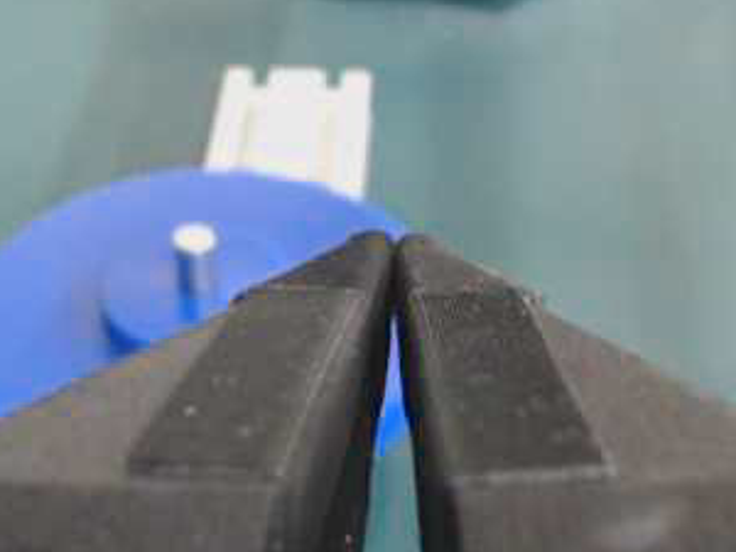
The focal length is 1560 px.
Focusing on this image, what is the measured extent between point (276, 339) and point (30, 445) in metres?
0.031

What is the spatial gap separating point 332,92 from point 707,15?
16.7 centimetres

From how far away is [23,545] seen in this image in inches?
3.26

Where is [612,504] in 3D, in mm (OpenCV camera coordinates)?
(13, 12, 84)

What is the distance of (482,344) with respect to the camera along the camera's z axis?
0.122 metres

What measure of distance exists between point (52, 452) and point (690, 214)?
0.411m

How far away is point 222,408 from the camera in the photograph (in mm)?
107

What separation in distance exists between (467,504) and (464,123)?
0.457 m

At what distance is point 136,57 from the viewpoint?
1.894ft

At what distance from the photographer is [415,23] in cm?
60.4

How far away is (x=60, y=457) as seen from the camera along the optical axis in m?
0.095

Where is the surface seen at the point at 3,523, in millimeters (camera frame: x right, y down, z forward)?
(-19, 13, 85)

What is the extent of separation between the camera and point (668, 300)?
45.0 centimetres

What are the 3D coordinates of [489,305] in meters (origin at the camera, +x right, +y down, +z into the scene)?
(0.010, 0.003, 0.133)

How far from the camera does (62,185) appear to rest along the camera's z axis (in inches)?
19.79

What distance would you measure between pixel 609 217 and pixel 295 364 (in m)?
0.377

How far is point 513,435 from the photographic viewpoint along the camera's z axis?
0.100 meters
